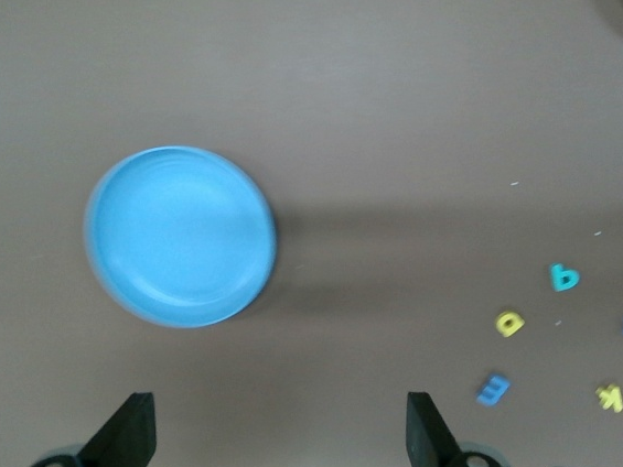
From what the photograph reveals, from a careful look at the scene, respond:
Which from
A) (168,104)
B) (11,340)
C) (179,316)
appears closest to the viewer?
(168,104)

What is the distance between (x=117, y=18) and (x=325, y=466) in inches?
22.43

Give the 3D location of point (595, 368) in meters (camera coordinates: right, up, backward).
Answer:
(0.339, -0.161, -0.505)

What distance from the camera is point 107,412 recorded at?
20.80 inches

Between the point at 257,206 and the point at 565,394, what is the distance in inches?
17.04

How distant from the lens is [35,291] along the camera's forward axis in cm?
49.5

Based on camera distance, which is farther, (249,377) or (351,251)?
(249,377)

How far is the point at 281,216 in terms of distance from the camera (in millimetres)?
469

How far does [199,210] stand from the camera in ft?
1.517

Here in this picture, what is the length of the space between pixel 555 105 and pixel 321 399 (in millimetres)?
418

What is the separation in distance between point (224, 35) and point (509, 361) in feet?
1.588

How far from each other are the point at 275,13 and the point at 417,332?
377mm

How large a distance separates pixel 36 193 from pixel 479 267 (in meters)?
0.499

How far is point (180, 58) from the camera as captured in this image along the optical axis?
17.16 inches

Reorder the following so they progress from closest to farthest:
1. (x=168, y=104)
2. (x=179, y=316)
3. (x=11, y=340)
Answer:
(x=168, y=104)
(x=179, y=316)
(x=11, y=340)

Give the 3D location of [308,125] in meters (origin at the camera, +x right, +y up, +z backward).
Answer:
(-0.004, 0.113, -0.448)

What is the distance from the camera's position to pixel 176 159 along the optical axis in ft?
1.465

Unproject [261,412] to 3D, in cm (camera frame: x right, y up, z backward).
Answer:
(-6.2, -22.2, -52.4)

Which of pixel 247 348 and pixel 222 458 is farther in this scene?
pixel 222 458

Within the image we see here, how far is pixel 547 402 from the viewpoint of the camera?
51.6 centimetres

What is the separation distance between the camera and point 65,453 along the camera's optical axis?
0.543m

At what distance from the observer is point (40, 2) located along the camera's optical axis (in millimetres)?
427
